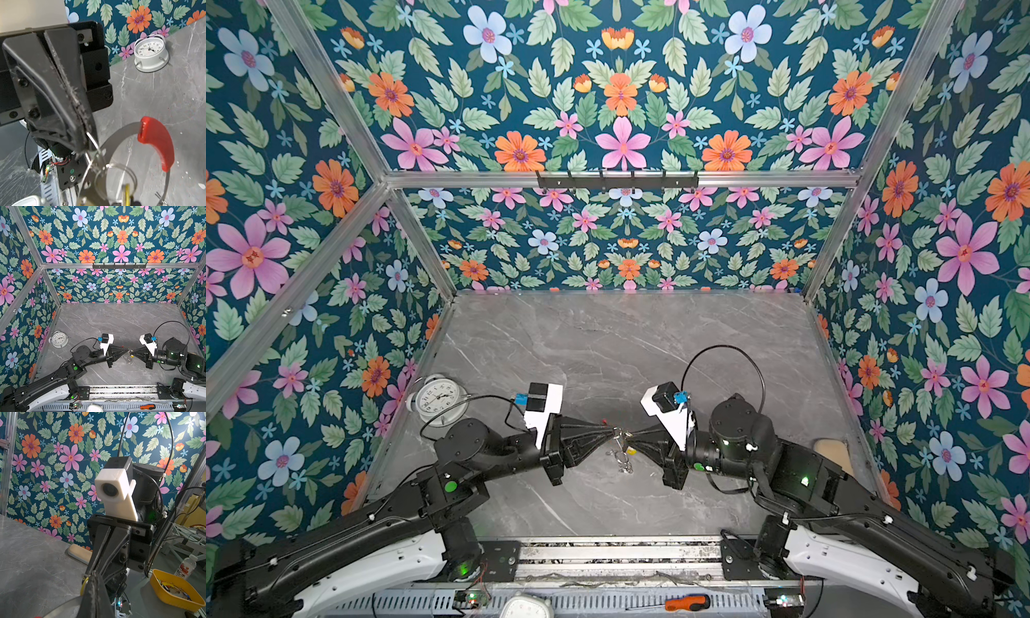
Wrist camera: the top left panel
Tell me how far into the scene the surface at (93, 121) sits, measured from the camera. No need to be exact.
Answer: 9 cm from the camera.
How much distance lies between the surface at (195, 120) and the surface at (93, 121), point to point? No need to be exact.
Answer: 43 cm or so.
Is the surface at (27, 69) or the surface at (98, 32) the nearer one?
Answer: I'd say the surface at (27, 69).
